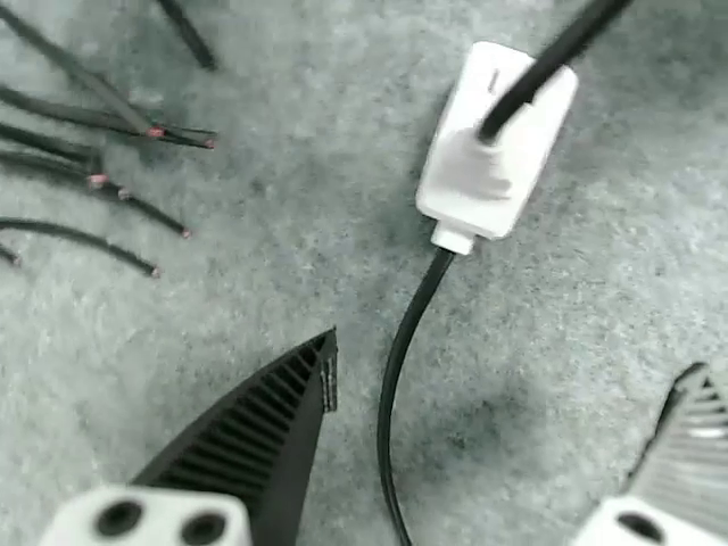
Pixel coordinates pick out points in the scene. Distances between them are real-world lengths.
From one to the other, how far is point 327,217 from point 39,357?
4.95 inches

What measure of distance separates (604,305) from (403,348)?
0.062 metres

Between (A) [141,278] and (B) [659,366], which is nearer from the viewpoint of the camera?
(B) [659,366]

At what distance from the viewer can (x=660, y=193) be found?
148mm

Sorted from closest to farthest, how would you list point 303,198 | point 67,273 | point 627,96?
point 627,96, point 303,198, point 67,273

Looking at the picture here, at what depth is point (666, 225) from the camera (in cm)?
14.8

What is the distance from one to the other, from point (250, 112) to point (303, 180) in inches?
1.14

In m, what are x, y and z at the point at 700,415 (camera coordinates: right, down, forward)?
(0.060, 0.025, 0.092)

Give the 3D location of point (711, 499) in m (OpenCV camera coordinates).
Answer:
(0.051, 0.033, 0.076)

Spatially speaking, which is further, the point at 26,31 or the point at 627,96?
the point at 26,31

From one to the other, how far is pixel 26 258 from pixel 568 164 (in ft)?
0.640

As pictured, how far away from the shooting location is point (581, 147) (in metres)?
0.151

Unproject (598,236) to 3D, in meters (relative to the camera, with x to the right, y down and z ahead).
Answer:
(0.069, -0.011, 0.153)

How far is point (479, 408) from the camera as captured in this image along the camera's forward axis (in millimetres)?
164

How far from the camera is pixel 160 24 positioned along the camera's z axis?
175 millimetres

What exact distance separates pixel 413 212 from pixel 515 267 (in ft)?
0.119

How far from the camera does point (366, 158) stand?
165mm

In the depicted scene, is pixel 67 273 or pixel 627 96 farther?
pixel 67 273

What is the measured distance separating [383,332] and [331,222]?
0.133ft

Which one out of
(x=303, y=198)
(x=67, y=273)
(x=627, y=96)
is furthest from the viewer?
(x=67, y=273)

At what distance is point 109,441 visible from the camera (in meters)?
0.193

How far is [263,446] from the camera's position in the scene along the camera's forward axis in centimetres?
9.3

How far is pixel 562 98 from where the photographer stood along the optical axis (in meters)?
0.130
